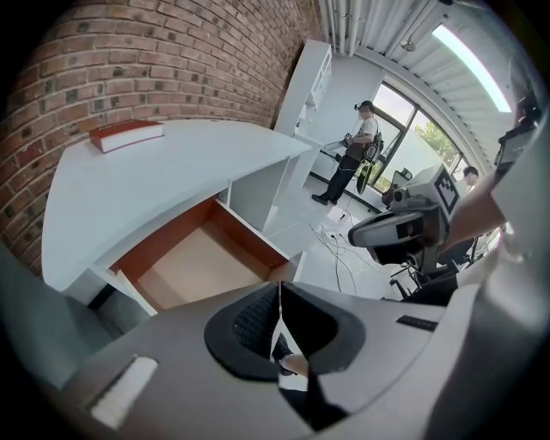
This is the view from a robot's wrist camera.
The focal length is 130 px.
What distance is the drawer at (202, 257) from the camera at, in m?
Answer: About 0.326 m
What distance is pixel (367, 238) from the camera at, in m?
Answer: About 0.150 m
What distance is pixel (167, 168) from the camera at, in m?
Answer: About 0.160 m
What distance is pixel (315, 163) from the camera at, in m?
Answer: About 2.595 m
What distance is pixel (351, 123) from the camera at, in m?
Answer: About 1.957 m
